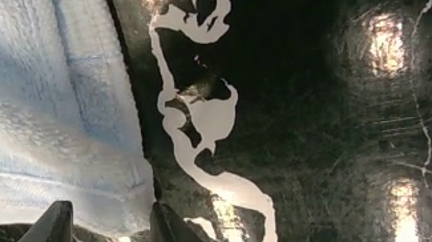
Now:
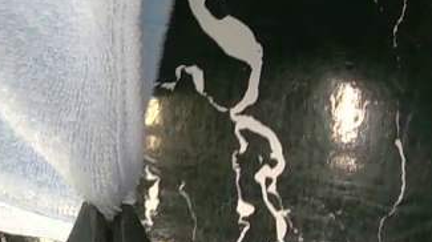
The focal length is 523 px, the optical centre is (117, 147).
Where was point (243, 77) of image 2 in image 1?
[257, 224]
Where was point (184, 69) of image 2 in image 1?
[190, 221]
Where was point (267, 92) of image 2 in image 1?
[287, 235]
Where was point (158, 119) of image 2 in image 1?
out of view
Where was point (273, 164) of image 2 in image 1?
out of view
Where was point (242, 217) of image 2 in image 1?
out of view
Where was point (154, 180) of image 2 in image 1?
out of view
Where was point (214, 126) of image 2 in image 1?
out of view
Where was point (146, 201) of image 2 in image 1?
out of view
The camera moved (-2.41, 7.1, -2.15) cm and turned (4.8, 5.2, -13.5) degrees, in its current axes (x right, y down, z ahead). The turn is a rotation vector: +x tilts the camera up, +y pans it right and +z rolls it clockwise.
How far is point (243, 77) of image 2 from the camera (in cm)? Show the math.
In image 1: (257, 224)
Lens distortion: small
Corrected for the turn = (257, 224) rotated by (-4.8, -5.2, 13.5) degrees = (183, 292)
Shift in y = 292 - 77 = 215 px
Pixels from centre = 292 - 147 = 145 px
Depth = (focal length * move down - pixels from centre * move ahead) / shift = (523 * 7.1 - 145 * (-2.15)) / 215 = (3713.3 - (-311.75)) / 215 = 4025.05 / 215 = 18.7 cm
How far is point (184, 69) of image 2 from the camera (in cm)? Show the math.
In image 1: (190, 221)
Lens distortion: small
Corrected for the turn = (190, 221) rotated by (-4.8, -5.2, 13.5) degrees = (119, 275)
Shift in y = 275 - 69 = 206 px
Pixels from centre = 275 - 147 = 128 px
Depth = (focal length * move down - pixels from centre * move ahead) / shift = (523 * 7.1 - 128 * (-2.15)) / 206 = (3713.3 - (-275.2)) / 206 = 3988.5 / 206 = 19.4 cm
